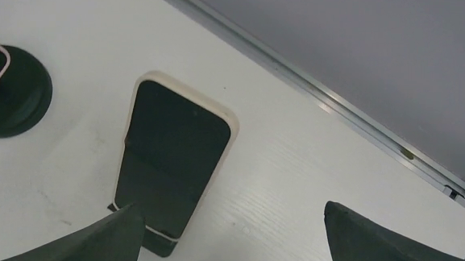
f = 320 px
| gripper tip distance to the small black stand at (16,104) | 34 cm |
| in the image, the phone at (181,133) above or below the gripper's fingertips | above |
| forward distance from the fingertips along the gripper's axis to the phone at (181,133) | 8 cm |
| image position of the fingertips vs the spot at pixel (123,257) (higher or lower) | higher |
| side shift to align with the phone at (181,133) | 4 cm left |
